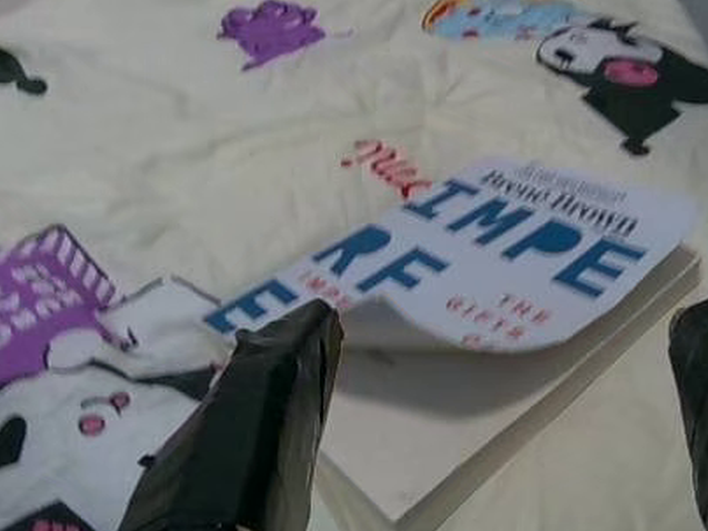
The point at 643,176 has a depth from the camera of 39.1 centimetres.
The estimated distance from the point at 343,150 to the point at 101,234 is 14.9 centimetres.
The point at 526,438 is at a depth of 27.4 centimetres.
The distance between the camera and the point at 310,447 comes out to 9.2 centimetres.
